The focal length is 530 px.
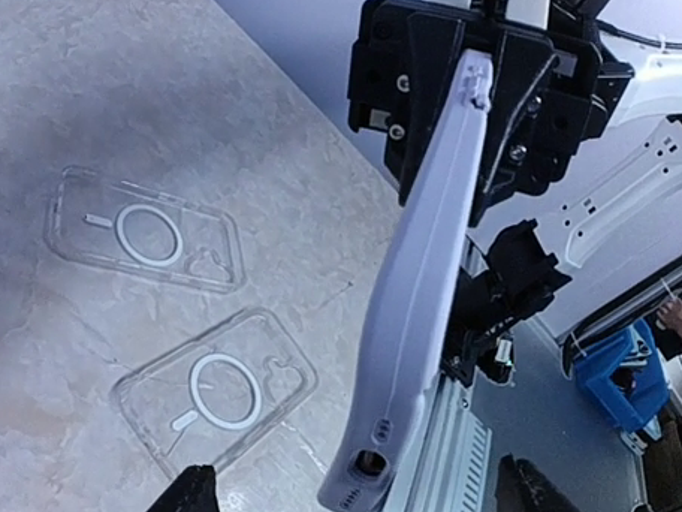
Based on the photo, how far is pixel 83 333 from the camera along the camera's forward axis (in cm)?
29.1

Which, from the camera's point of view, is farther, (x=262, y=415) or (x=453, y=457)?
(x=453, y=457)

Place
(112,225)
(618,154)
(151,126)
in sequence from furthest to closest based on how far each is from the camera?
1. (618,154)
2. (151,126)
3. (112,225)

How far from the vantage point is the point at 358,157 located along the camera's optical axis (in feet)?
2.275

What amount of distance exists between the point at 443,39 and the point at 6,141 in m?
0.306

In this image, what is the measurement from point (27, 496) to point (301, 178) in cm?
42.2

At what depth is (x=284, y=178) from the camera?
544 millimetres

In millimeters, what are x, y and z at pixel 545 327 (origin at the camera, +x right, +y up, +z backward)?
(338, -121, -830)

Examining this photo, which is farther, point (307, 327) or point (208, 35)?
point (208, 35)

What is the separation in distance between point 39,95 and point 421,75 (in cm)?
33.5

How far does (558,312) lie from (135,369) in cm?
70.7

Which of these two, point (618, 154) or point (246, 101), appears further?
point (618, 154)

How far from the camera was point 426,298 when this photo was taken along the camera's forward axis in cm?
8.6

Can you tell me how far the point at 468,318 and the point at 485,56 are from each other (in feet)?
1.462

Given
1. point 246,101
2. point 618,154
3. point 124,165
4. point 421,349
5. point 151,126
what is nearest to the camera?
point 421,349

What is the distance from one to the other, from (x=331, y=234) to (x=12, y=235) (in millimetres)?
323

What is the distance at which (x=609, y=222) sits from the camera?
19.38 inches

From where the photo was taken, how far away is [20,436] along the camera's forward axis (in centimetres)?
22.9

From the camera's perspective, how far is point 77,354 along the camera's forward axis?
280 millimetres

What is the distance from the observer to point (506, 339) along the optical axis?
2.179 feet

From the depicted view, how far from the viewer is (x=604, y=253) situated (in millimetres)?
753

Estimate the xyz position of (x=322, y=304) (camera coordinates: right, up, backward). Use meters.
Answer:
(-0.017, -0.043, -0.470)

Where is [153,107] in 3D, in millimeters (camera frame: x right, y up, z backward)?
(-173, 135, -452)
